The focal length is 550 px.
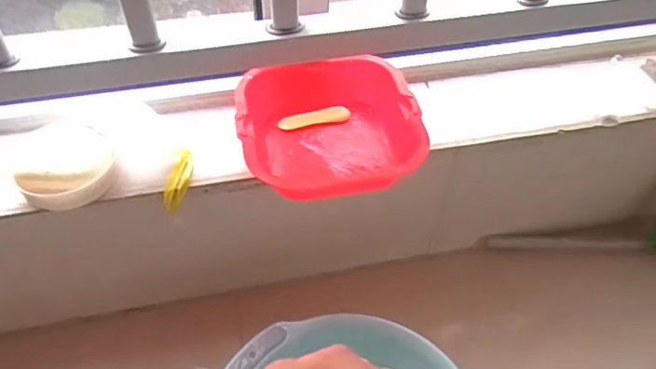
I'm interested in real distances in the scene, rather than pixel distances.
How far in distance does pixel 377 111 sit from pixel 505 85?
192 millimetres

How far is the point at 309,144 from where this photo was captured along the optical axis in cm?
61.2

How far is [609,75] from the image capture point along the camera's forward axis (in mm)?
726

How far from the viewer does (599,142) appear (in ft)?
2.233

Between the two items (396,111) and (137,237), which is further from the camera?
(137,237)

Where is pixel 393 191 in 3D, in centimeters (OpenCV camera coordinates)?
(8.3, 0.9, 69.5)

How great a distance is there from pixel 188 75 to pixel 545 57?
47.4 centimetres

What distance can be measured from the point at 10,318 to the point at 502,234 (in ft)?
2.224

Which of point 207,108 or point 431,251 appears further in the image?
point 431,251

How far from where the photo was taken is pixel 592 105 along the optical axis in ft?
2.255

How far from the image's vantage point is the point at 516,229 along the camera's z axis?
0.798 metres

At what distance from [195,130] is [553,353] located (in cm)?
54.6

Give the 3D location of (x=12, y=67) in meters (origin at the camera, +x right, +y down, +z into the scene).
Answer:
(-0.273, -0.101, 0.477)

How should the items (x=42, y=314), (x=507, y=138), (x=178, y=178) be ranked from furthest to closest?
(x=42, y=314), (x=507, y=138), (x=178, y=178)

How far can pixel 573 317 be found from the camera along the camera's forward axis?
74.8 cm

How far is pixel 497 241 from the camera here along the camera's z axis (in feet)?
2.620

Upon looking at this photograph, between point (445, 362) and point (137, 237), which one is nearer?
point (445, 362)

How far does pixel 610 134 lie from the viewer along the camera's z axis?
674 mm

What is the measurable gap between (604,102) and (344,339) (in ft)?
1.433

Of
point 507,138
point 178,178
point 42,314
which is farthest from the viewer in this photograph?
point 42,314

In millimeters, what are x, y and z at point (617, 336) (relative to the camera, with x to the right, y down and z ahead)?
(382, 201, 728)

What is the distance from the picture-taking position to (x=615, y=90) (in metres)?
0.707

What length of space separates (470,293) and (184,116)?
46.6 centimetres
